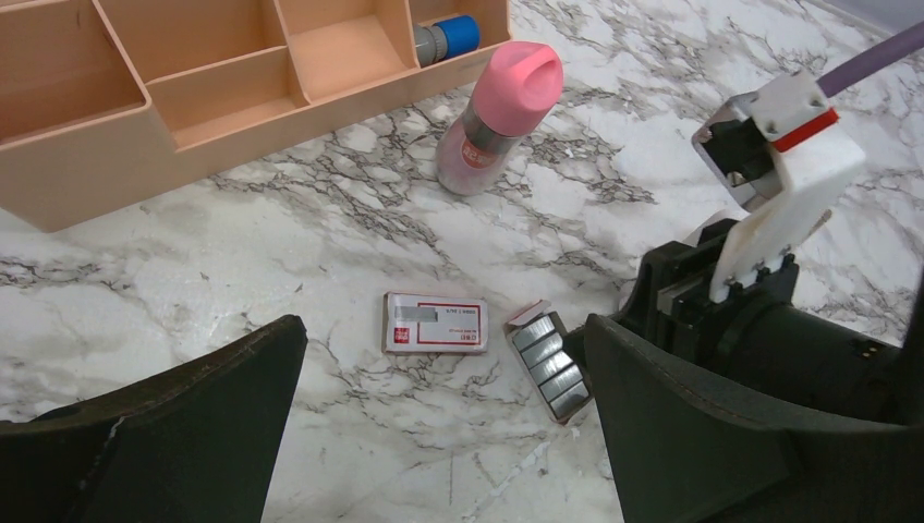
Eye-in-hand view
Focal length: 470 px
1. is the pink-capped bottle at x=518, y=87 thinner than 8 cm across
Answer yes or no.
yes
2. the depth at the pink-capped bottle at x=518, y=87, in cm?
around 23 cm
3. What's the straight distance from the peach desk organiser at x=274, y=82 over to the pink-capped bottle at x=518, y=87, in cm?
around 16 cm
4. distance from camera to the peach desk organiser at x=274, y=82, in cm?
around 29 cm
